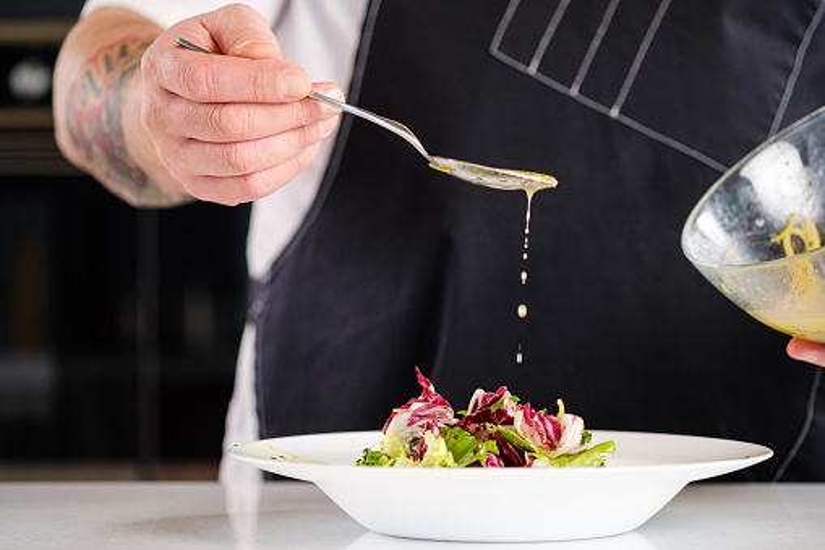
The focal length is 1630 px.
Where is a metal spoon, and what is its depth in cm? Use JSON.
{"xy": [438, 161], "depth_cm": 92.9}
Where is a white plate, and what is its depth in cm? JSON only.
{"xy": [503, 490], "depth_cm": 74.0}
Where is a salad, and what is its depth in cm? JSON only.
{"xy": [485, 433], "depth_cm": 82.5}
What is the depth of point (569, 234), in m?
1.138
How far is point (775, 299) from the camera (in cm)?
82.8
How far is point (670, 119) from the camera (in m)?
1.139
